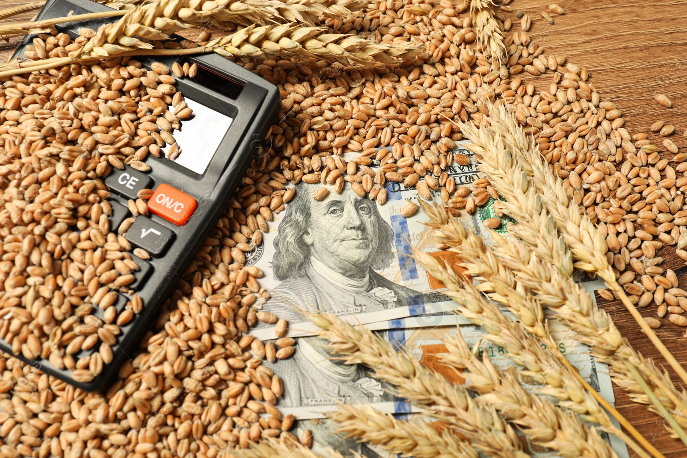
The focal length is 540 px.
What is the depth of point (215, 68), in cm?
16.3
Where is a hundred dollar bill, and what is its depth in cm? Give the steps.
Pixel: (356, 257)
Endpoints: (262, 279), (510, 219)
Span in the image = sqrt((510 - 262)**2 + (279 - 219)**2) = 255 px
True span ~ 8.0 cm
Depth = focal length * true span / span in the image = 540 * 8.0 / 255 = 16.9 cm
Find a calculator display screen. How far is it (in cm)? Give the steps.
Pixel: (200, 137)
Endpoints: (187, 168), (211, 108)
Span in the image = sqrt((211 - 187)**2 + (168 - 108)**2) = 65 px
True span ~ 1.9 cm
Depth = focal length * true span / span in the image = 540 * 1.9 / 65 = 15.8 cm
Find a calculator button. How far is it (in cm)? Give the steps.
Pixel: (149, 235)
Endpoints: (129, 228), (169, 242)
Span in the image = sqrt((169 - 129)**2 + (242 - 228)**2) = 42 px
True span ~ 1.2 cm
Depth = focal length * true span / span in the image = 540 * 1.2 / 42 = 15.4 cm
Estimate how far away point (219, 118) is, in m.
0.163
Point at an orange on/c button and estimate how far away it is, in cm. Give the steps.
Pixel: (171, 204)
Endpoints: (150, 195), (192, 212)
Span in the image = sqrt((192 - 150)**2 + (212 - 195)**2) = 45 px
True span ~ 1.3 cm
Depth = focal length * true span / span in the image = 540 * 1.3 / 45 = 15.6 cm
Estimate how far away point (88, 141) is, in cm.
15.5
